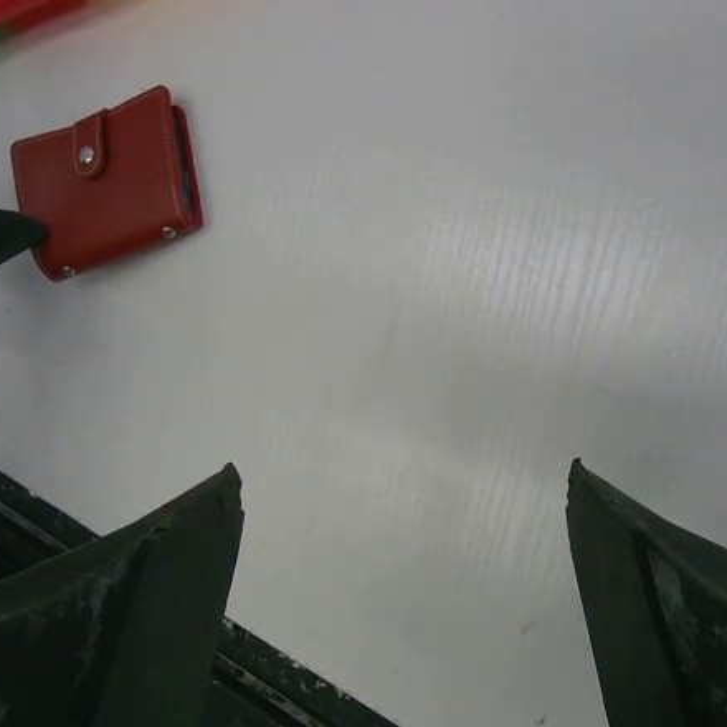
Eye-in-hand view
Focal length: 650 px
Query: For alignment with the red cover at 106,182, is a left correction of the hand required?
Result: Yes
Query: Depth estimate for the red cover at 106,182, please. (in cm)
Result: 35.3
